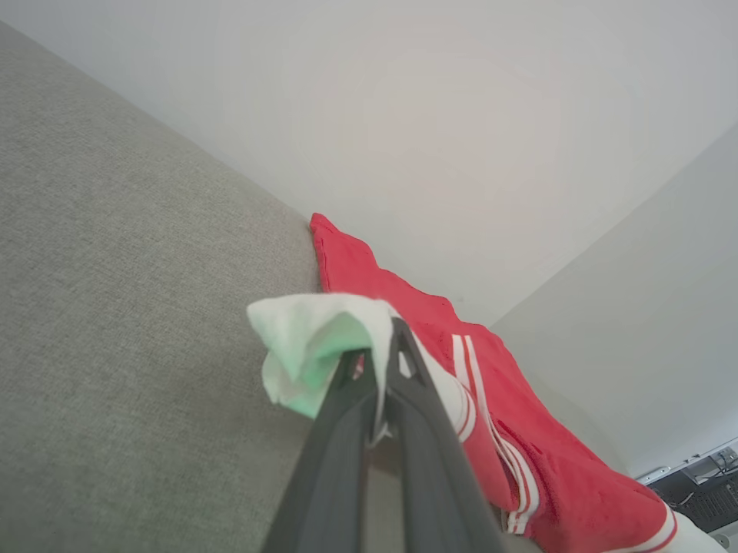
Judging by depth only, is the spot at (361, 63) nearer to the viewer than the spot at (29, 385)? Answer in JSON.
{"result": false}
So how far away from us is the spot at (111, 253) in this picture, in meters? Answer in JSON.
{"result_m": 0.219}
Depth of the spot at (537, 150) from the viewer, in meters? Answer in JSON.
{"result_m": 0.585}
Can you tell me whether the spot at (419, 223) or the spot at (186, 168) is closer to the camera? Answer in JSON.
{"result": "spot at (186, 168)"}
